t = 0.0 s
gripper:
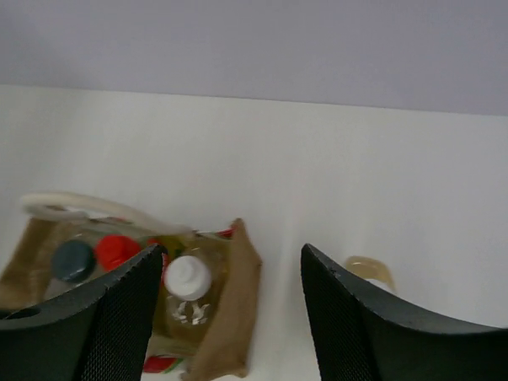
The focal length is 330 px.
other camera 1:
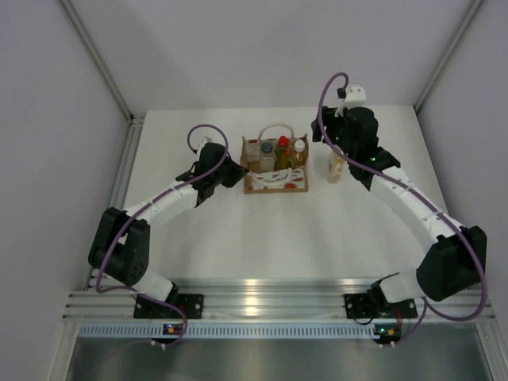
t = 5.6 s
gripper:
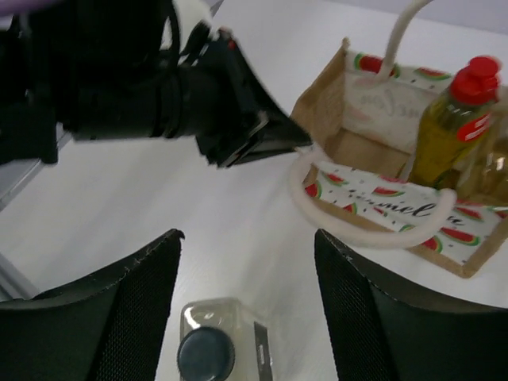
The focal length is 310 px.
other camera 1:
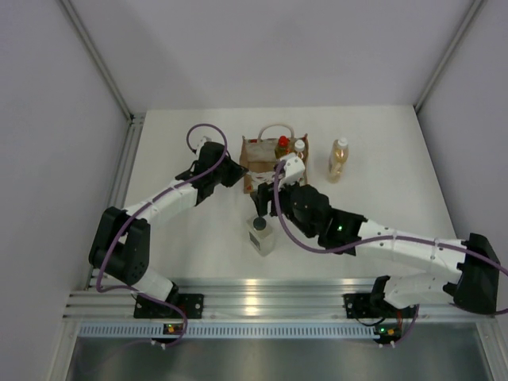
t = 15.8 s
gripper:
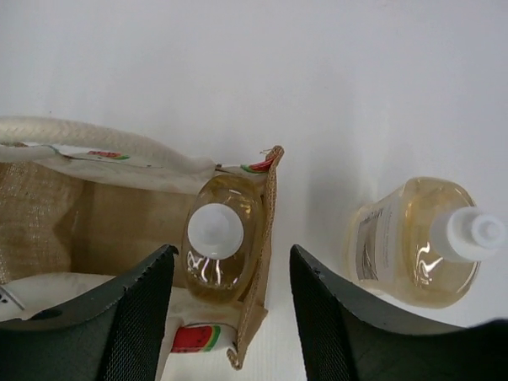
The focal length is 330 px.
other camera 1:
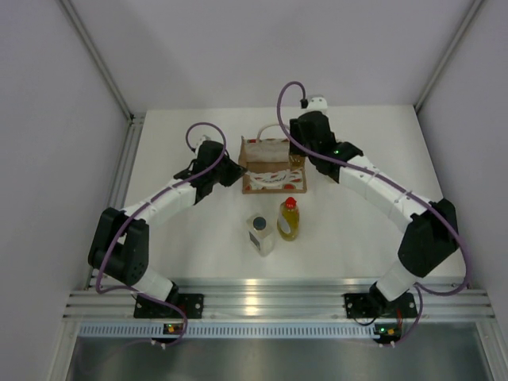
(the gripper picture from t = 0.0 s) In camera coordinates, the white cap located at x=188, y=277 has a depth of 24.1 centimetres.
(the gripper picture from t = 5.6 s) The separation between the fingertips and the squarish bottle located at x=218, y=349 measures 8.8 centimetres.
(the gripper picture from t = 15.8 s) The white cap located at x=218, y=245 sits 3.1 centimetres from the gripper's fingertips.
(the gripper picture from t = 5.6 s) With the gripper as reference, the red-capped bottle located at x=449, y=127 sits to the right.
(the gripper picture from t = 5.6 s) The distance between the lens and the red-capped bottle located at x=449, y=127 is 25.4 centimetres.
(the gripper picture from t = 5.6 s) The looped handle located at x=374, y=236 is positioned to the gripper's right.
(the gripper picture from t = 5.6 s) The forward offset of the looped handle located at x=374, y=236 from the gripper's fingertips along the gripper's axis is 1.8 centimetres.
